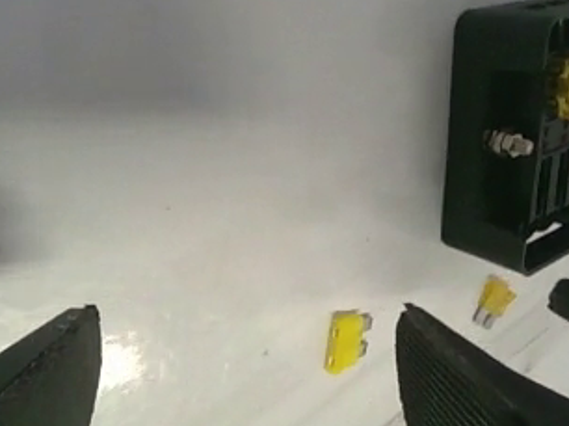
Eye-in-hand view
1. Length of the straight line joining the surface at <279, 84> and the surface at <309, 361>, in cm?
9.2
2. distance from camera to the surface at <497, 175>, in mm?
247
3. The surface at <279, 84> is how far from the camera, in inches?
7.7
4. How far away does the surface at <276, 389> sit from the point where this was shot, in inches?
9.0
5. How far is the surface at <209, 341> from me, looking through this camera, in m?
0.204
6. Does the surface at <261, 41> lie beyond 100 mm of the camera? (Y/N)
Y
